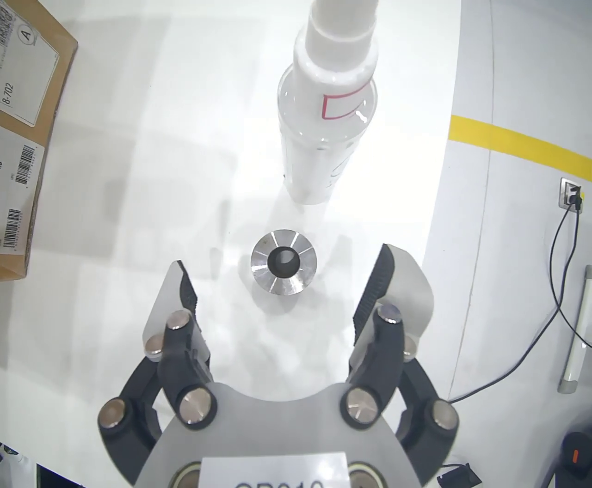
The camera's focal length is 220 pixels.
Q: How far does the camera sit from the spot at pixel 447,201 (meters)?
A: 0.716 m.
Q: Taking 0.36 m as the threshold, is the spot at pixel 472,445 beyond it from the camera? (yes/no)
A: Yes.
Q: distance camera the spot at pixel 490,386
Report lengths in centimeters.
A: 65.9 cm.
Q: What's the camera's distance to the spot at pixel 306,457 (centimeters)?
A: 5.5 cm.
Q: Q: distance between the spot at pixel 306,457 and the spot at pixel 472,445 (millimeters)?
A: 1008 mm.
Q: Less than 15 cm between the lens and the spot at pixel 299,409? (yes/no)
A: Yes.
